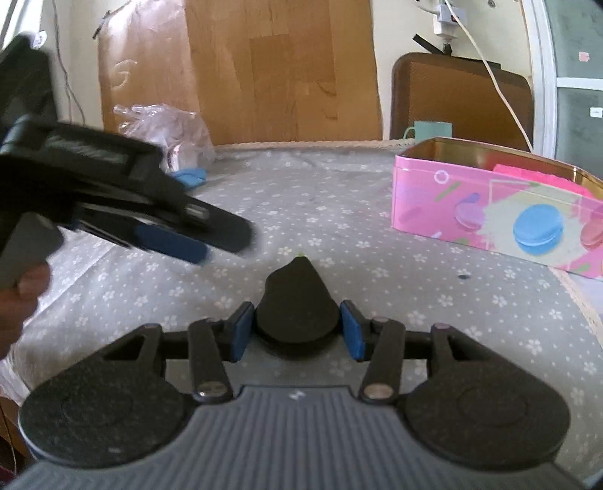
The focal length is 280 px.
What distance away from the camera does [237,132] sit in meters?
0.578

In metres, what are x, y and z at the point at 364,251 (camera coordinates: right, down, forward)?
(0.054, 0.009, 0.217)

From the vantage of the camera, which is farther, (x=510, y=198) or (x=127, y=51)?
(x=127, y=51)

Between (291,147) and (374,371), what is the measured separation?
21.98 inches

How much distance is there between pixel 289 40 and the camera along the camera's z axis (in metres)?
0.463

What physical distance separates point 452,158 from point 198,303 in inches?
17.90

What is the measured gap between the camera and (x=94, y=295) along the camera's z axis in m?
0.184

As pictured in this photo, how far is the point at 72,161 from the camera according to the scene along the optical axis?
72 millimetres

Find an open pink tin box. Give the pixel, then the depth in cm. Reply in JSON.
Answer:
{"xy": [490, 211], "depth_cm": 18.8}

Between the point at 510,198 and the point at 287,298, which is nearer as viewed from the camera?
the point at 287,298

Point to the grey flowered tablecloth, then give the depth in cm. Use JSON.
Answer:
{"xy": [339, 226], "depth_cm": 25.9}

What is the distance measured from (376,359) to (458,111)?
56.7 centimetres

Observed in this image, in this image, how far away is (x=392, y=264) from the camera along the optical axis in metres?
0.199

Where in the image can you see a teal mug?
(429, 132)

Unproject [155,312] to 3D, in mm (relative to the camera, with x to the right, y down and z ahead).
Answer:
(-93, 47, 166)

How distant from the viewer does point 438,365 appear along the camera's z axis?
64 millimetres

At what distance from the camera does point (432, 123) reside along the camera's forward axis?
44.9 centimetres

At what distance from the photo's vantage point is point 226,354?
0.089 metres

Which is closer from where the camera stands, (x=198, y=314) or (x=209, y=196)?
(x=198, y=314)

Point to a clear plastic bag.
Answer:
(165, 127)

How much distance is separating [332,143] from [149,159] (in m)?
0.515
